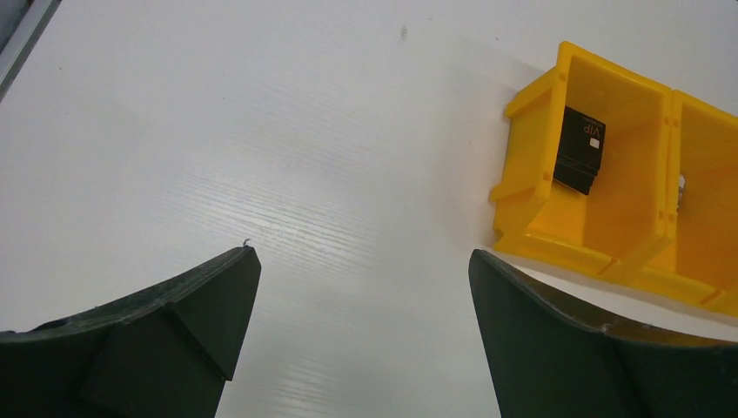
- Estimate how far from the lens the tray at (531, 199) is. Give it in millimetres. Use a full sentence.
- From the lens, the tray at (531, 199) is about 287 mm away.
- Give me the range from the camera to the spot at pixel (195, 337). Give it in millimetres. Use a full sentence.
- The spot at pixel (195, 337) lies at roughly 99 mm from the camera.
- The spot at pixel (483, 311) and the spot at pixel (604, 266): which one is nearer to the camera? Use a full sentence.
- Weighing the spot at pixel (483, 311) against the spot at pixel (604, 266) for camera distance, the nearer is the spot at pixel (483, 311).
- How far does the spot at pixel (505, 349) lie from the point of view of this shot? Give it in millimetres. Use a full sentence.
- The spot at pixel (505, 349) lies at roughly 106 mm from the camera.
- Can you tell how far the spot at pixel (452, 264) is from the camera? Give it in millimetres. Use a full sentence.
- In this image, the depth of the spot at pixel (452, 264) is roughly 336 mm.
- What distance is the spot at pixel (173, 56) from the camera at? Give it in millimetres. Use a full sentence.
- The spot at pixel (173, 56) lies at roughly 306 mm from the camera.
